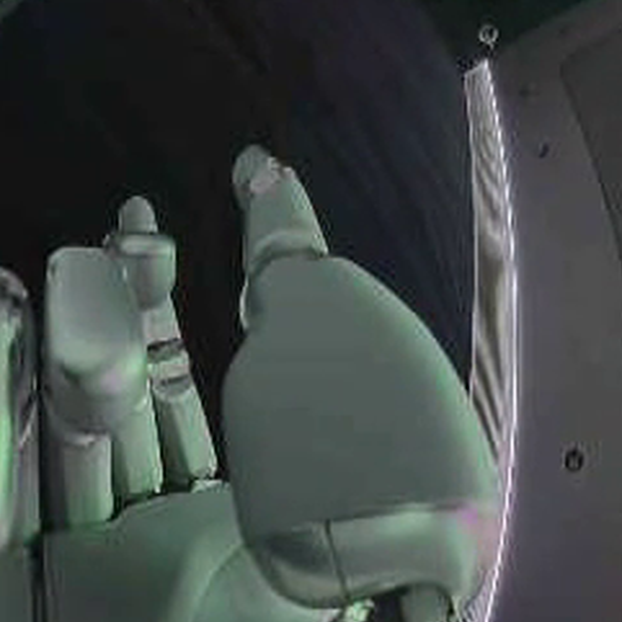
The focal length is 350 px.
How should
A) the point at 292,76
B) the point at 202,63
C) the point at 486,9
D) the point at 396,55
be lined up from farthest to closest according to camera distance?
the point at 486,9 > the point at 396,55 > the point at 292,76 > the point at 202,63

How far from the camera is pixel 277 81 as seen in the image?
2.738ft

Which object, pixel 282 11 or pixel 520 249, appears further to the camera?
pixel 520 249

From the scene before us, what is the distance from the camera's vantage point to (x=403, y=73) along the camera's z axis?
1471 millimetres

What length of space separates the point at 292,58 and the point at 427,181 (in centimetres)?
78.7

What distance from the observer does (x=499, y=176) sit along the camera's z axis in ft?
6.602

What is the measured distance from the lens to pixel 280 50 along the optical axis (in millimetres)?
859

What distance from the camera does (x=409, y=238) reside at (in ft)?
4.101

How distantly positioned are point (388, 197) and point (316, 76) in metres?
0.411

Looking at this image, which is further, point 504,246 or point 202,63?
point 504,246

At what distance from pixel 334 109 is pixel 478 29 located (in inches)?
92.07

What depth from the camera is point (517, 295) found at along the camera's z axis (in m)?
1.731

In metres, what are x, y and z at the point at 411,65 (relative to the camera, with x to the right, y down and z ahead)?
(0.558, -0.971, 1.573)

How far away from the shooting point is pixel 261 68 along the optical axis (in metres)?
0.798

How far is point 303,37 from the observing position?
0.948 m

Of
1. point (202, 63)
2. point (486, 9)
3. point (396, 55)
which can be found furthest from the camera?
point (486, 9)

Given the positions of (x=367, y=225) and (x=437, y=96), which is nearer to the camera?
(x=367, y=225)

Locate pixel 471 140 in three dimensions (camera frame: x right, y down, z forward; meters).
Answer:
(1.102, -0.868, 2.108)

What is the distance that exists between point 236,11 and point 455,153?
1.467 meters

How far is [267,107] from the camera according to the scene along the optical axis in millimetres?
796

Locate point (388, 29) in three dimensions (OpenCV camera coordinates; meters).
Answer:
(0.429, -1.063, 1.453)

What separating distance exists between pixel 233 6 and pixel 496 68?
2.543 m

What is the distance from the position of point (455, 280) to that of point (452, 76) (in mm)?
1380
